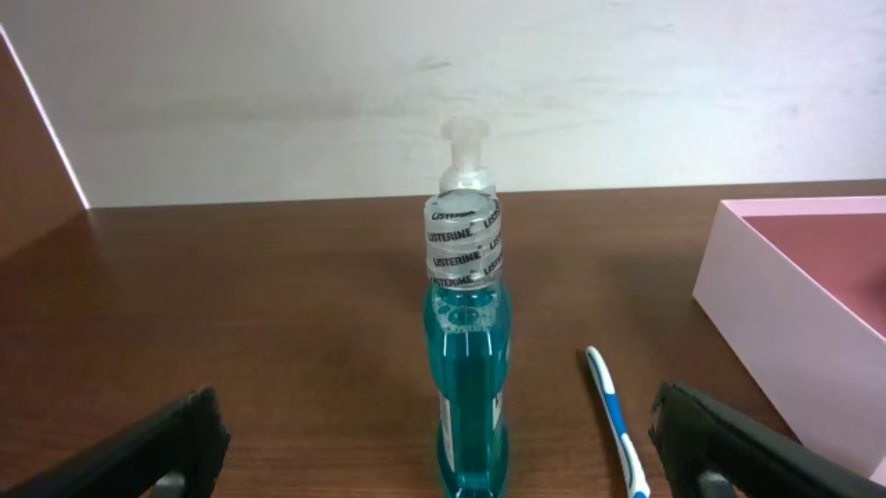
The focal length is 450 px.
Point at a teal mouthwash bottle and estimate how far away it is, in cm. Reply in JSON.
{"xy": [464, 345], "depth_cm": 17.5}
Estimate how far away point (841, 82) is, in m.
0.539
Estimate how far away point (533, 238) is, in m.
0.505
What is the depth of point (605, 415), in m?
0.294
